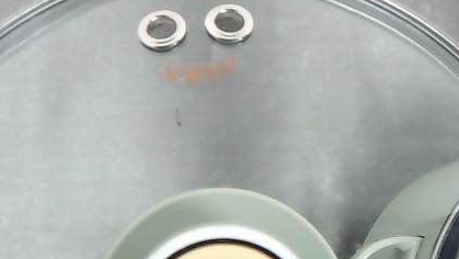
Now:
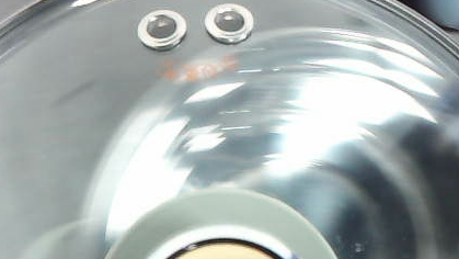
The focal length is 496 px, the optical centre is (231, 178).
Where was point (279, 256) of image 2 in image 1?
moved
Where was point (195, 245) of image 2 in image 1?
moved
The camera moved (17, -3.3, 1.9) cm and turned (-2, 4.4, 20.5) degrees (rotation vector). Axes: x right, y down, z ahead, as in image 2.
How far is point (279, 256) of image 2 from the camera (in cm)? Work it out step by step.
Same point in image 1: it moved, so can't triangulate
Depth by eye ≈ 11.2 cm
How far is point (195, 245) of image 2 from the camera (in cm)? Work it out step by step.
Same point in image 1: it moved, so can't triangulate
Depth by eye ≈ 11.3 cm
